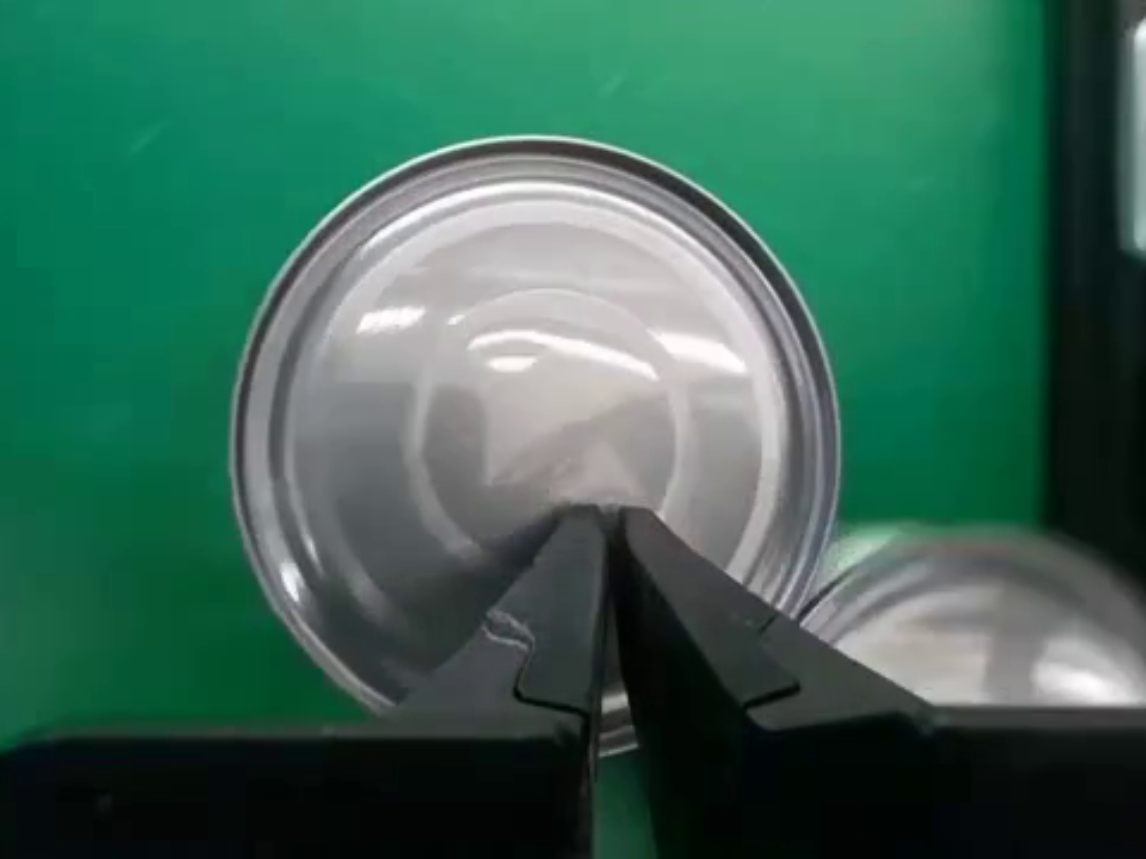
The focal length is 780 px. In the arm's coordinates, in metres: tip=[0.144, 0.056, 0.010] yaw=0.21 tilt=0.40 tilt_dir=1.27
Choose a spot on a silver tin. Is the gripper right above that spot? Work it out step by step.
Silver tin: pixel (507, 394)
Going straight down, the gripper lands at: (577, 535)
Gap right in the image ~ -0.015 m
Gap up in the image ~ 0.024 m
Image right, in the arm's axes = (cos(yaw), sin(yaw)) = (cos(0.21), sin(0.21)) = (0.978, 0.208)
Image up, in the arm's axes = (-sin(yaw), cos(yaw)) = (-0.208, 0.978)
Move = gap right * image right + gap up * image up = -0.015 * (0.978, 0.208) + 0.024 * (-0.208, 0.978) = (-0.020, 0.020) m
New position = tip + move = (0.144, 0.056) + (-0.020, 0.020) = (0.124, 0.076) m
Length of the move = sqrt((-0.020)**2 + 0.020**2) = 0.028 m
Lined up (within 0.02 m)? 0.028 >= 0.02, so no
